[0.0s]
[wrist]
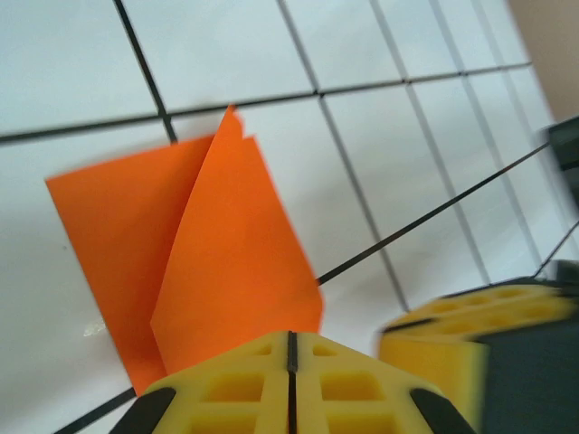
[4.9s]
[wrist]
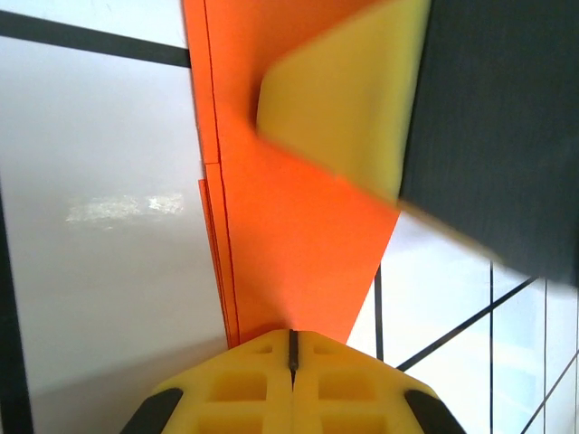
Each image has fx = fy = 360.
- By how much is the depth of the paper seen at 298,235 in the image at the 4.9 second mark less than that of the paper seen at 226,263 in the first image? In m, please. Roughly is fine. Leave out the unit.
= 0.06
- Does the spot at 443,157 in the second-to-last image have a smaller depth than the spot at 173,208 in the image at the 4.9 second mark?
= No
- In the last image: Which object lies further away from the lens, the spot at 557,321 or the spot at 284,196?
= spot at 557,321
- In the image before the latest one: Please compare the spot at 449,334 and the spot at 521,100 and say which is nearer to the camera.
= spot at 449,334
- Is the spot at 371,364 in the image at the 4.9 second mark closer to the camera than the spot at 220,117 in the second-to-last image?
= Yes
